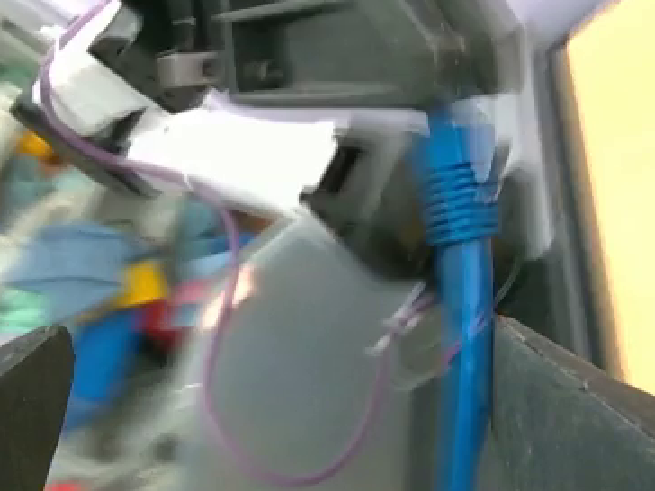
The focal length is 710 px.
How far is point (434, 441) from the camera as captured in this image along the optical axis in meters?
0.448

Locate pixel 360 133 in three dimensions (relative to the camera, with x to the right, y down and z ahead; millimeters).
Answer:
(20, -67, 428)

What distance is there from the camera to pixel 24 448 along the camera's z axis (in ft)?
0.399

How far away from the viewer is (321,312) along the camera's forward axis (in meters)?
0.680

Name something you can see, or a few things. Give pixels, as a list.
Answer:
- blue cable (457, 401)

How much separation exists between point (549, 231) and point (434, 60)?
355 mm

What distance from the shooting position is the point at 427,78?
139 millimetres

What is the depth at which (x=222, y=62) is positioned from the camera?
194 millimetres

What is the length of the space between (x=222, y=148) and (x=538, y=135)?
23.6cm

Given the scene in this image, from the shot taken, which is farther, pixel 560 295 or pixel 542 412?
pixel 560 295

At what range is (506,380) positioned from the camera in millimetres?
134

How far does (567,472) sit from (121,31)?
0.306 meters

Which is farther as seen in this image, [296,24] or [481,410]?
[296,24]

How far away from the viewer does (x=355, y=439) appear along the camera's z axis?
52.0 cm

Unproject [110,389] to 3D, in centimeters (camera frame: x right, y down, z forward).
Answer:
(-50.7, 33.6, 164.4)

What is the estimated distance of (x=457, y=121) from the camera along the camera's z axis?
144 millimetres

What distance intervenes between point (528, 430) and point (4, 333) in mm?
1699

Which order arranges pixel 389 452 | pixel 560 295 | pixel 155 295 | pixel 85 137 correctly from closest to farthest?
pixel 560 295, pixel 389 452, pixel 85 137, pixel 155 295
